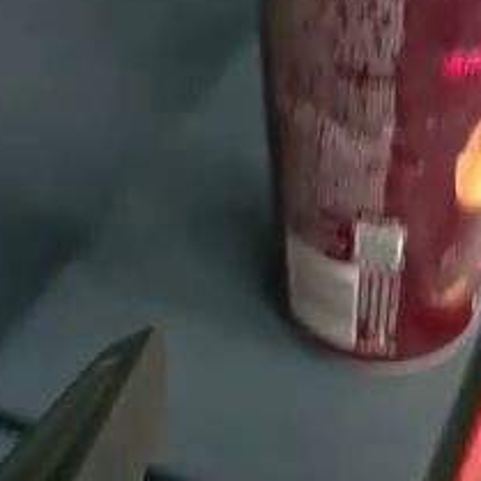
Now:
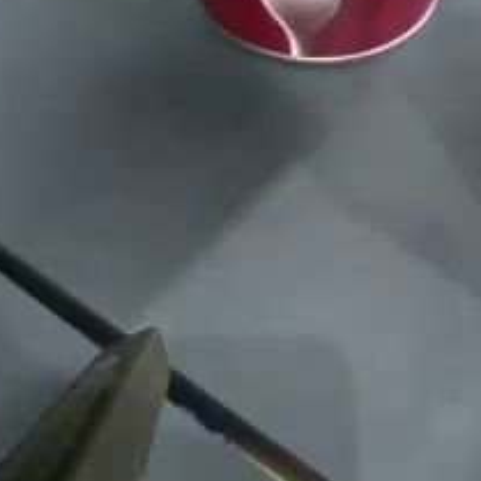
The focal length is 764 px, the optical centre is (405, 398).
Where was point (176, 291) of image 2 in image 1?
out of view
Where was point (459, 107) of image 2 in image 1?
[182, 200]
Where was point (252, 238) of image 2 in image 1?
[46, 319]
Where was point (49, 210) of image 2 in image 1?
out of view
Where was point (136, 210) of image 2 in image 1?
out of view
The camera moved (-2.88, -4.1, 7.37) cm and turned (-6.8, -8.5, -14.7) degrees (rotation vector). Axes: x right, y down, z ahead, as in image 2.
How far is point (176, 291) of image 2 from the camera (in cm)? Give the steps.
Match in image 1: out of view, so can't triangulate
Depth by eye ≈ 16.8 cm
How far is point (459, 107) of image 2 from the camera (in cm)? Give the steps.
Match in image 1: (182, 200)
Lens distortion: small
Without the rotation = (182, 200) rotated by (6.8, 8.5, 14.7) degrees = (362, 70)
Parallax in x = 362 - 459 = -97 px
Pixels from centre = 362 - 405 = -43 px
Depth = (focal length × move right - pixels from centre × move ahead) / parallax = (764 × (-2.88) - (-43) × 7.37) / (-97) = (-2200.32 - (-316.91)) / (-97) = -1883.41 / (-97) = 19.4 cm
